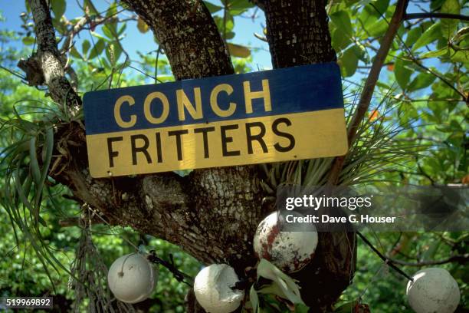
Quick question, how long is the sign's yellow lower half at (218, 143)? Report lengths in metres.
roughly 0.61 meters
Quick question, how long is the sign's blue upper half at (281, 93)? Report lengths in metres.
roughly 0.61 meters
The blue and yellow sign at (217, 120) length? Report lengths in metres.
roughly 0.61 meters
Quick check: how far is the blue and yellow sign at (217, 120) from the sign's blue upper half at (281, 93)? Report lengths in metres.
roughly 0.17 meters
